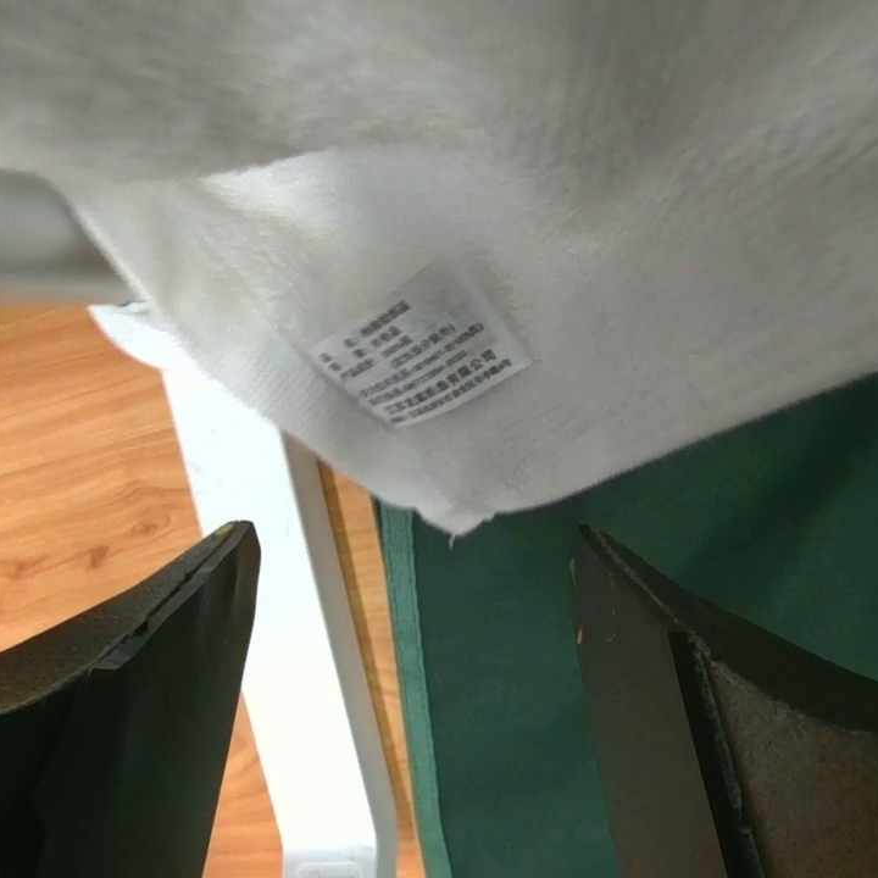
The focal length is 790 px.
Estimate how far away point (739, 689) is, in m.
0.075
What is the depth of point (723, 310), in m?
0.137
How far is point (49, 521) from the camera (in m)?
0.250
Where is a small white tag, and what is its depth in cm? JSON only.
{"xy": [431, 351], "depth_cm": 15.6}
